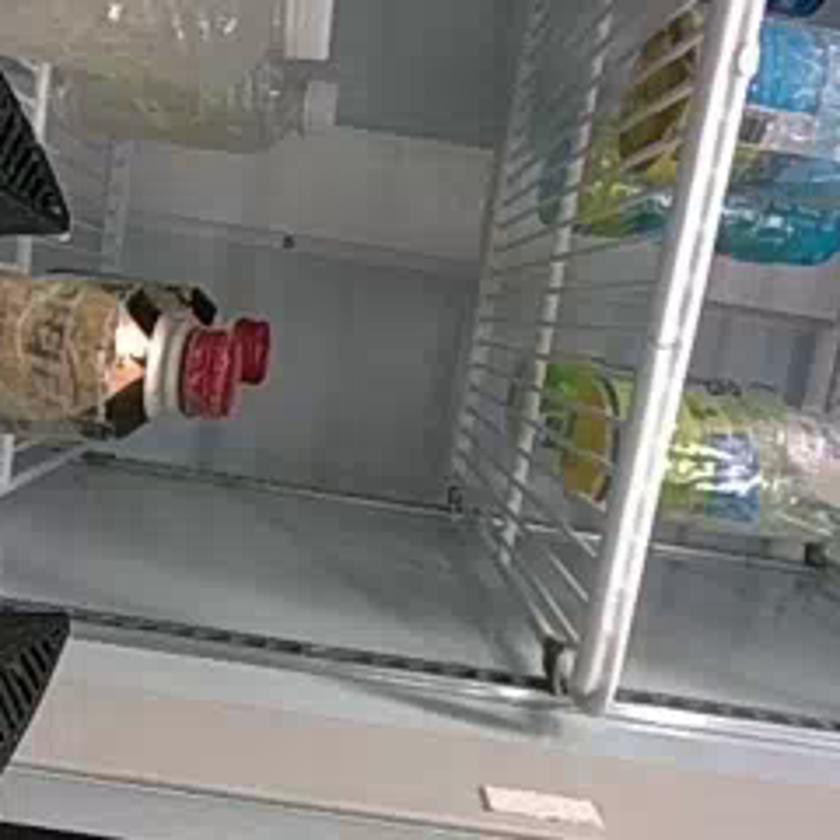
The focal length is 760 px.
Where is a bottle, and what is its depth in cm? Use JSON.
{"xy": [50, 358], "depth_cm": 29.0}
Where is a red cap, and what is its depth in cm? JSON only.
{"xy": [215, 351], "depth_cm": 30.6}
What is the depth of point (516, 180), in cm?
54.2
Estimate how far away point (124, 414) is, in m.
0.306
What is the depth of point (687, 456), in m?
0.300
